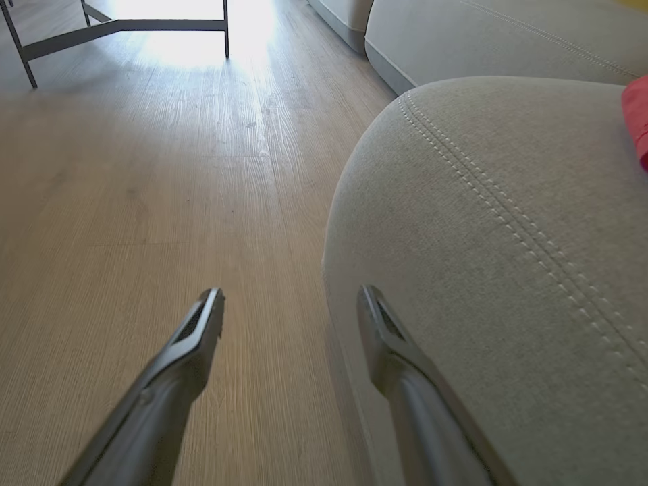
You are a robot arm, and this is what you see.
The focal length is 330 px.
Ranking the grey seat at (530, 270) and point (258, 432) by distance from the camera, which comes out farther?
Point (258, 432).
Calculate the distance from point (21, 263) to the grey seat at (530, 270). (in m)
0.665 m.
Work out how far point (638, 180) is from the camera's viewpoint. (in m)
0.165 m.
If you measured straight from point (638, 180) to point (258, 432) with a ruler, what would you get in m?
0.384 m.
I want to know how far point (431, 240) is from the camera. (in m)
0.196 m.
